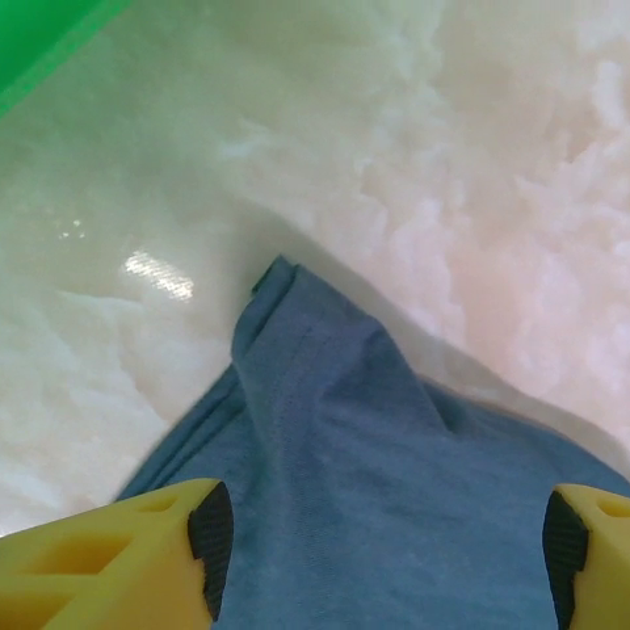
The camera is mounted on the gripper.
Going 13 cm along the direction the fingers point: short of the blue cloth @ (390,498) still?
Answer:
No.
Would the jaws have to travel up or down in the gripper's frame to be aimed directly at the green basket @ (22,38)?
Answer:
Up.
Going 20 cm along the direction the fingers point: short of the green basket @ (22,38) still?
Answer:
No.
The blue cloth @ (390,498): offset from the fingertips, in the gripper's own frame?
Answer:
Right 0.1 cm, down 6.1 cm, forward 6.4 cm.
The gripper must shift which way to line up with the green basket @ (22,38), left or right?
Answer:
left
